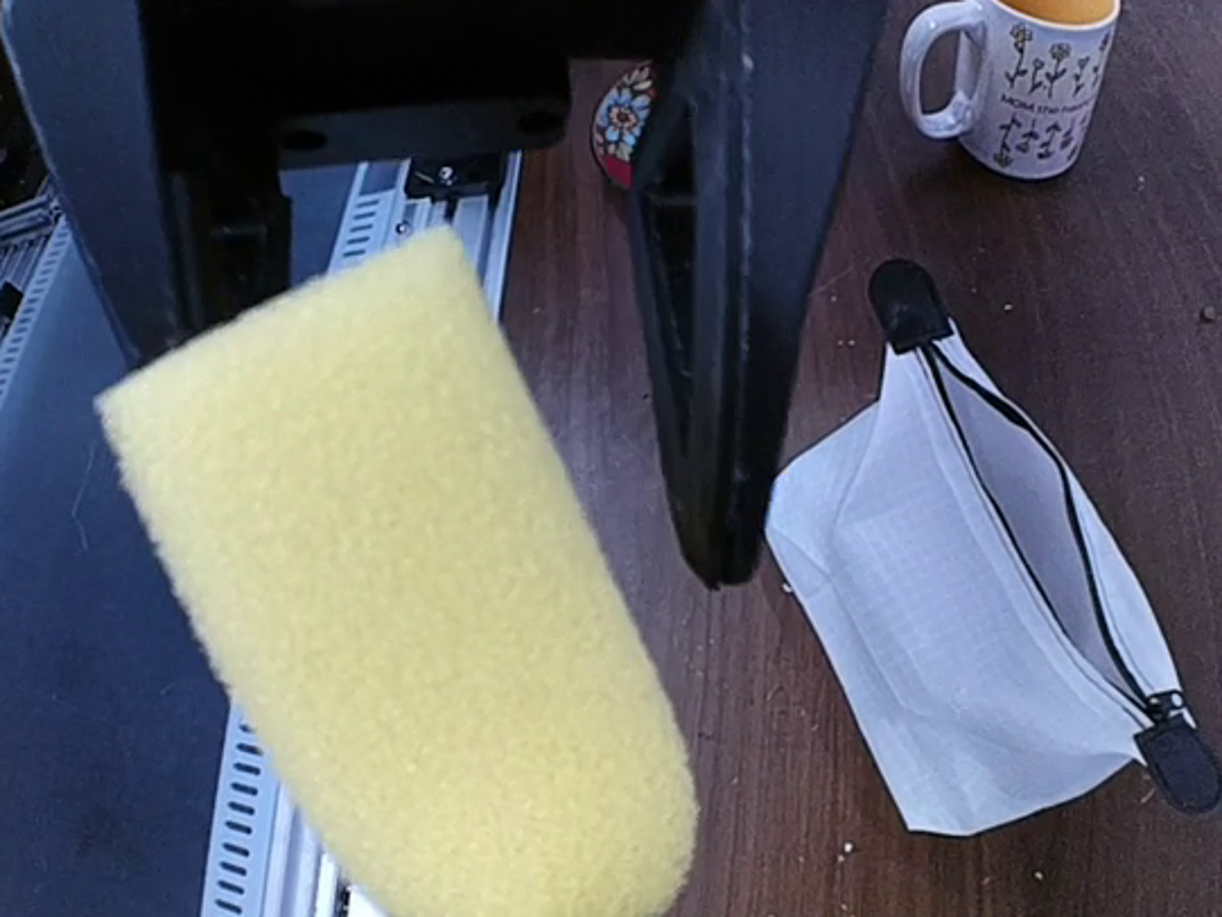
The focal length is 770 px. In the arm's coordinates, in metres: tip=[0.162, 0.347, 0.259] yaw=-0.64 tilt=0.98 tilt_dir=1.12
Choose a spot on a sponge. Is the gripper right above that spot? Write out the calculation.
Sponge: at (380, 554)
Going straight down, the gripper lands at: (523, 807)
Gap right in the picture ≈ 0.002 m
Gap up in the picture ≈ 0.019 m
Picture right, in the arm's axes = (cos(yaw), sin(yaw)) = (cos(-0.64), sin(-0.64)) = (0.802, -0.597)
Picture up, in the arm's axes = (-sin(yaw), cos(yaw)) = (0.597, 0.802)
Move = gap right * picture right + gap up * picture up = 0.002 * (0.802, -0.597) + 0.019 * (0.597, 0.802) = (0.013, 0.014) m
New position = tip + move = (0.162, 0.347) + (0.013, 0.014) = (0.175, 0.361) m
Distance to move = sqrt(0.013^2 + 0.014^2) = 0.019 m
Lined up (within 0.02 m)? 0.019 < 0.02, so yes
